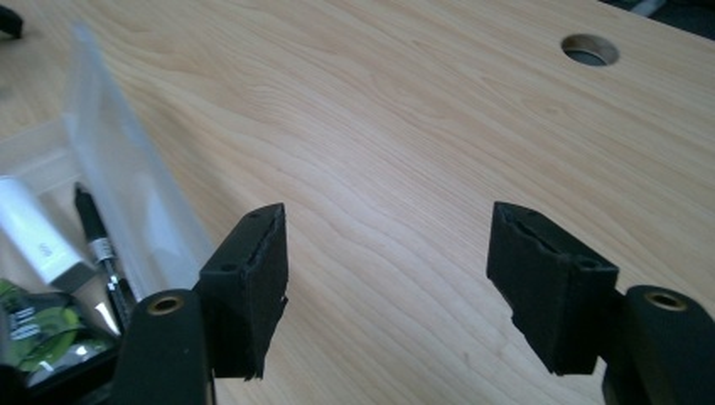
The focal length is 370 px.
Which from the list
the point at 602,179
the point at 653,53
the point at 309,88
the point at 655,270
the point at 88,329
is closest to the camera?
the point at 88,329

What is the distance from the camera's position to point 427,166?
0.843ft

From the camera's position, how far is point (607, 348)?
0.228 ft

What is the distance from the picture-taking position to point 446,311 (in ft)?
0.656

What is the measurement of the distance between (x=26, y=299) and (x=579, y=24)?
18.69 inches

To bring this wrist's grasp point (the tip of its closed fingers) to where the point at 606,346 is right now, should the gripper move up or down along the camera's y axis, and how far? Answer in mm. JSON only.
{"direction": "down", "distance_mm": 21}

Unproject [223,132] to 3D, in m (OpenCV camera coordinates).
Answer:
(-0.101, -0.053, 0.278)

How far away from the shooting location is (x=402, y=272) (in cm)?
21.3

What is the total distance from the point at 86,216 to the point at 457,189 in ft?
0.776

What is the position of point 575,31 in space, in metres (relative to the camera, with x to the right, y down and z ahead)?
(0.208, -0.163, 0.346)

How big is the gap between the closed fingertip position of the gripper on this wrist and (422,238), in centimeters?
11.8

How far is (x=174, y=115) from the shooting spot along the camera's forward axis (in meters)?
0.288

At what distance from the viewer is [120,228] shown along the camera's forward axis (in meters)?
0.232

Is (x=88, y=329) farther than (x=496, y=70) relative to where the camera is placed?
No

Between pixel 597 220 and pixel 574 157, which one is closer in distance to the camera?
pixel 597 220

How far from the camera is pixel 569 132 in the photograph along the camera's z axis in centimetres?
27.3

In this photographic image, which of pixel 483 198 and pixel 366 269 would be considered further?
pixel 483 198

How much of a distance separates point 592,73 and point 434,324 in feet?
0.866

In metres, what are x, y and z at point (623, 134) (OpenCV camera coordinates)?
(0.199, -0.051, 0.271)

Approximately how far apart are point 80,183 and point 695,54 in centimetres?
51.0

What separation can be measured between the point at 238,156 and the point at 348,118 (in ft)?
0.284

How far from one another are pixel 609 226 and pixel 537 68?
15.7 centimetres

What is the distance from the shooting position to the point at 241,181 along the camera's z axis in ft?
0.825

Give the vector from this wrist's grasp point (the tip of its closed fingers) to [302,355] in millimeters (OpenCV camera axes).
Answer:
(-37, 72, 76)

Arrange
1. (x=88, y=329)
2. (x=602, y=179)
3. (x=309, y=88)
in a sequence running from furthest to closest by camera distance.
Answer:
1. (x=309, y=88)
2. (x=602, y=179)
3. (x=88, y=329)

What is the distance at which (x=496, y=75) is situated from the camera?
1.020ft

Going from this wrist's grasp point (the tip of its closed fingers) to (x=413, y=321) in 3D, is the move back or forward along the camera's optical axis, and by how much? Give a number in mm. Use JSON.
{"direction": "forward", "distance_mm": 85}
